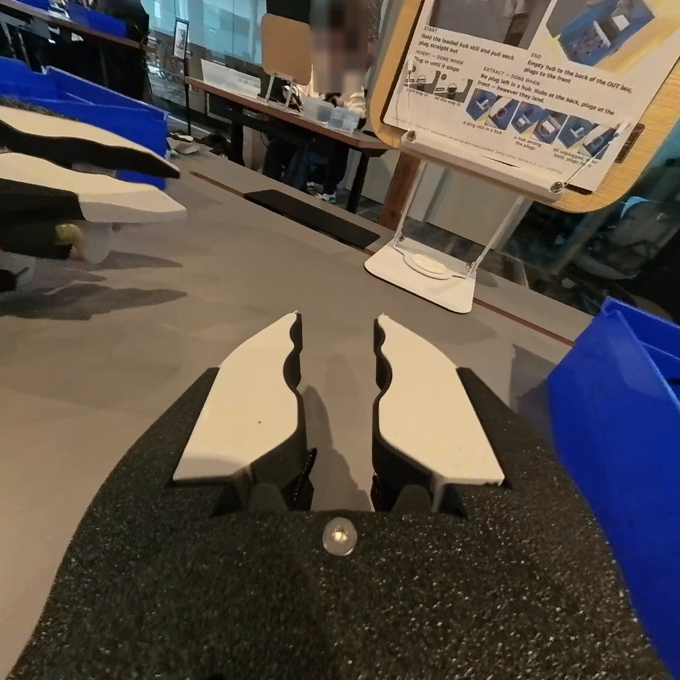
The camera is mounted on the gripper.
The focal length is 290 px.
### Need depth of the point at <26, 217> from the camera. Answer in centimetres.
roughly 15.0 centimetres

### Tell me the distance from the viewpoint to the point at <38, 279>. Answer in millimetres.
roughly 240 millimetres

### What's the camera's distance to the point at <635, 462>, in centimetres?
roughly 15.9 centimetres

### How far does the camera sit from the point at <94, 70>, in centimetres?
roughly 240.0 centimetres

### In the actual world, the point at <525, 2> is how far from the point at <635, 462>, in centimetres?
roughly 47.8 centimetres

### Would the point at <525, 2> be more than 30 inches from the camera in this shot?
nope

